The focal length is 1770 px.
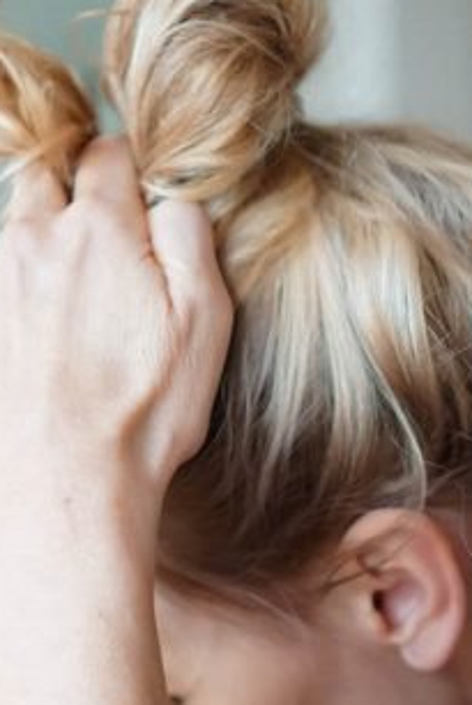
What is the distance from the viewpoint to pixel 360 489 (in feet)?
2.87

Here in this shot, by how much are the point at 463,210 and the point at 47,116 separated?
215 mm

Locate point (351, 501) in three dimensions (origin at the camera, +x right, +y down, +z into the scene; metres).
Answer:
(0.06, 0.07, 0.88)

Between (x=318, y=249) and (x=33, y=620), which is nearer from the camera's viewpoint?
(x=33, y=620)

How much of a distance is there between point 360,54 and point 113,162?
1376 mm

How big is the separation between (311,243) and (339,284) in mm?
25

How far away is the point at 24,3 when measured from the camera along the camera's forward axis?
1.90m

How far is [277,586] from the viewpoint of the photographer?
0.90 metres

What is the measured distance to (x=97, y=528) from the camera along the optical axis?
0.73 meters

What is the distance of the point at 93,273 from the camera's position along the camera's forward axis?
792 mm

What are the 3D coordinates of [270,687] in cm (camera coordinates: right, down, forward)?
(2, 17, 90)

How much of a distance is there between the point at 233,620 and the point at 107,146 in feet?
0.81

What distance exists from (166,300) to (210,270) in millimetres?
31

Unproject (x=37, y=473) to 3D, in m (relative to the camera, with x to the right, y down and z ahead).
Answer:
(-0.08, 0.05, 0.74)

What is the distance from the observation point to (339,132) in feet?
3.10

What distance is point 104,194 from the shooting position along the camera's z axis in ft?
2.72

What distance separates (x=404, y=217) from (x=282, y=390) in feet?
0.35

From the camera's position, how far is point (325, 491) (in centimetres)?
87

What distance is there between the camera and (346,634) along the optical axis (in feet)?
3.01

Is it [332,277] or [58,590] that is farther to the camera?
[332,277]
